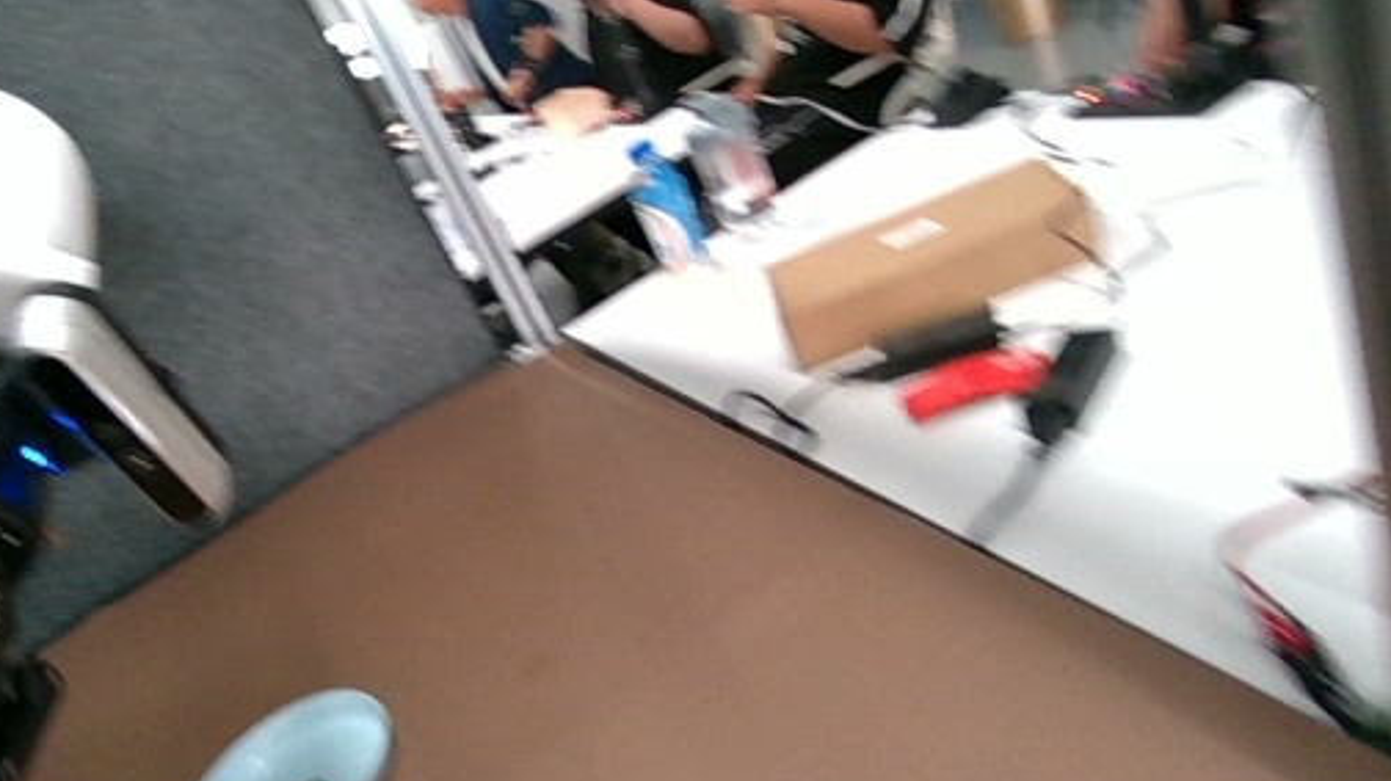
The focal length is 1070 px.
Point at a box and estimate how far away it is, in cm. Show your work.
Pixel: (975, 244)
Opposite edges: (784, 321), (1086, 200)
Size in the image = √((1086 - 784)² + (321 - 200)²) = 325 px
Actual size ≈ 29.5 cm
Depth = focal length · actual size / size in the image = 1070 · 29.5 / 325 = 97.1 cm
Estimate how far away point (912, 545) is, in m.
0.770
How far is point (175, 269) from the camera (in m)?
1.381
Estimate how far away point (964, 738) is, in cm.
60.3
